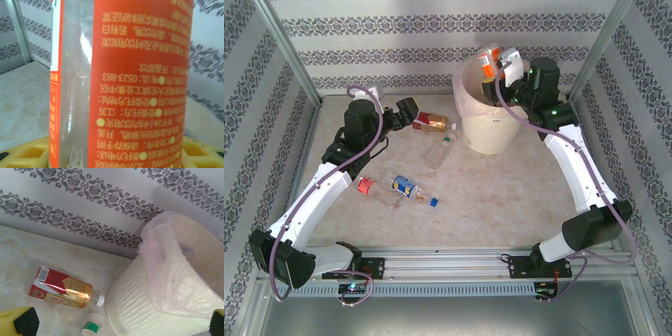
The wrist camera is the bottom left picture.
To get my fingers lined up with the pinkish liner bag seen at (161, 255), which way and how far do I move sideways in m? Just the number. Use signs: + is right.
0.066
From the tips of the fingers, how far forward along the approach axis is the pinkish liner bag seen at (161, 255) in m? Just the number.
0.208
